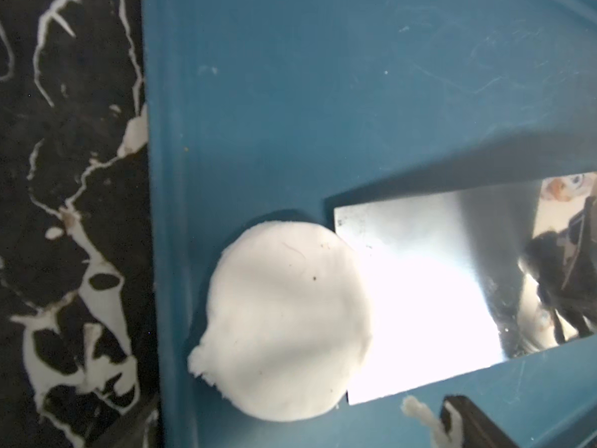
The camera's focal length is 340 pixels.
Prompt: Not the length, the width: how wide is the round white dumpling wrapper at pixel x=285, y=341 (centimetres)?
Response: Approx. 5.8 centimetres.

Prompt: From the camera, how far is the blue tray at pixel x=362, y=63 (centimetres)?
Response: Approx. 12.8 centimetres.

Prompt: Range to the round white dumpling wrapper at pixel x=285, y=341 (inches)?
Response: Approx. 4.2 inches.

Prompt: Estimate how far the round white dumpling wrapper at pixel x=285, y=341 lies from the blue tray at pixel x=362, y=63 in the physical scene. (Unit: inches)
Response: Approx. 3.9 inches.

